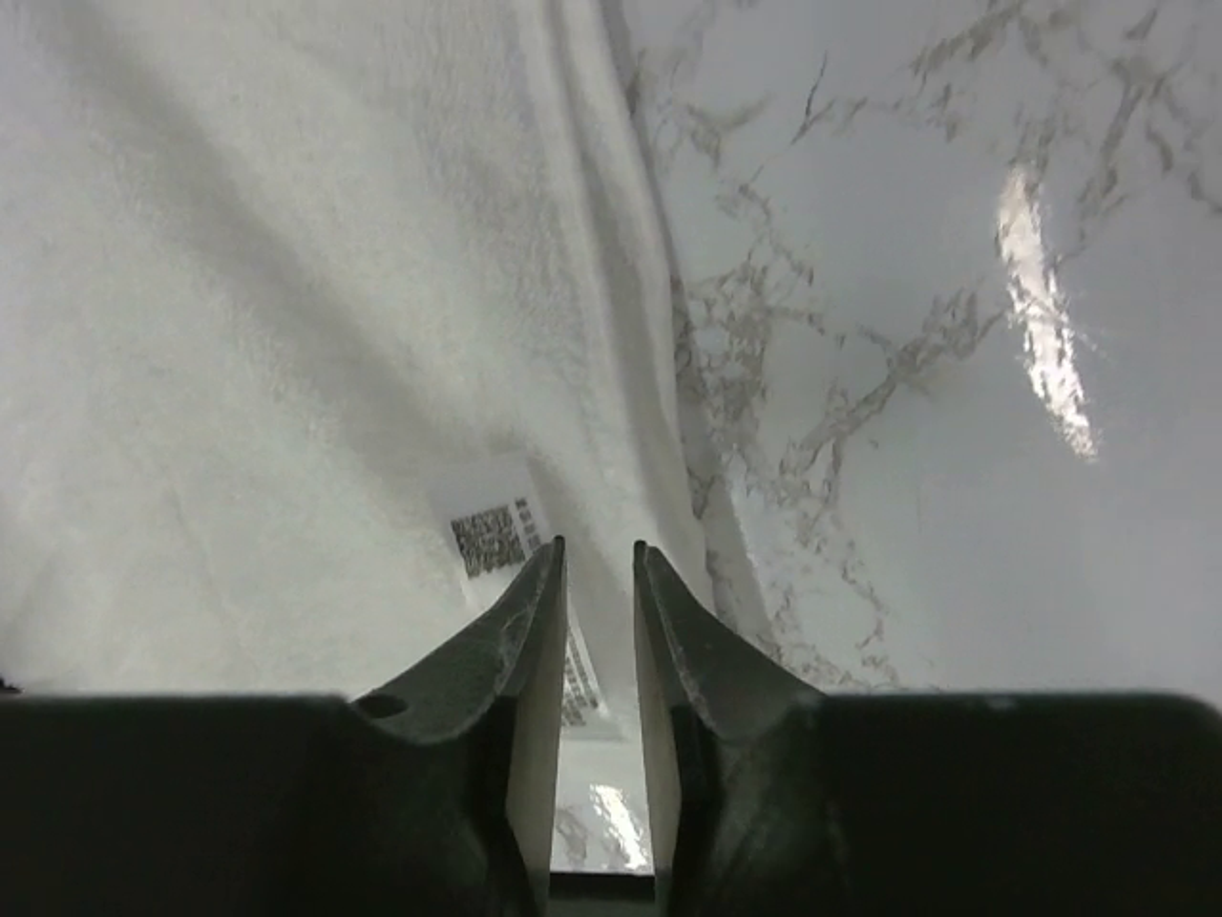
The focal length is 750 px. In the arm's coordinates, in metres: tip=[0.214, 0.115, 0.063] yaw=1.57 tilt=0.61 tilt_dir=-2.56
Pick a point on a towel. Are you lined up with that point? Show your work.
Towel: pixel (333, 249)
Where the gripper would land if it went straight down: (671, 474)
Gap right in the picture: about -0.100 m
Gap up in the picture: about 0.053 m
Picture right, in the arm's axes = (cos(yaw), sin(yaw)) = (cos(1.57), sin(1.57)) = (0.001, 1.000)
Picture up, in the arm's axes = (-sin(yaw), cos(yaw)) = (-1.000, 0.001)
Move = gap right * picture right + gap up * picture up = -0.100 * (0.001, 1.000) + 0.053 * (-1.000, 0.001) = (-0.053, -0.100) m
Goal = tip + move = (0.214, 0.115) + (-0.053, -0.100) = (0.161, 0.015) m
Distance to move = sqrt((-0.053)^2 + (-0.100)^2) = 0.113 m
Lined up (within 0.02 m)? 0.113 >= 0.02, so no
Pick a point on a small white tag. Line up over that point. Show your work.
Small white tag: pixel (485, 505)
Where the gripper would land if it went straight down: (671, 474)
Gap right in the picture: about -0.041 m
Gap up in the picture: about -0.005 m
Picture right, in the arm's axes = (cos(yaw), sin(yaw)) = (cos(1.57), sin(1.57)) = (0.001, 1.000)
Picture up, in the arm's axes = (-sin(yaw), cos(yaw)) = (-1.000, 0.001)
Move = gap right * picture right + gap up * picture up = -0.041 * (0.001, 1.000) + (-0.005) * (-1.000, 0.001) = (0.005, -0.041) m
Goal = tip + move = (0.214, 0.115) + (0.005, -0.041) = (0.219, 0.074) m
Distance to move = sqrt(0.005^2 + (-0.041)^2) = 0.041 m
Already lined up (within 0.02 m)? 0.041 >= 0.02, so no
